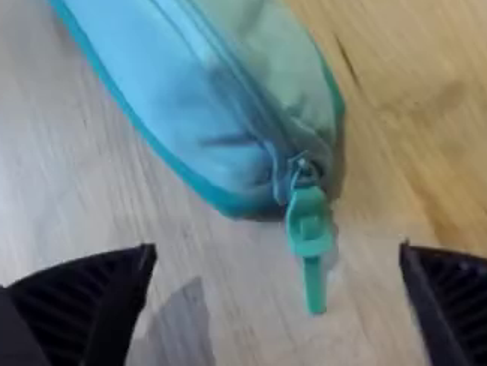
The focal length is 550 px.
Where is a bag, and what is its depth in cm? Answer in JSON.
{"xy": [201, 51], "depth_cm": 17.8}
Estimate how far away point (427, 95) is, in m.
0.263
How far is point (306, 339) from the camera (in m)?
0.240
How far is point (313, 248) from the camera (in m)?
0.220
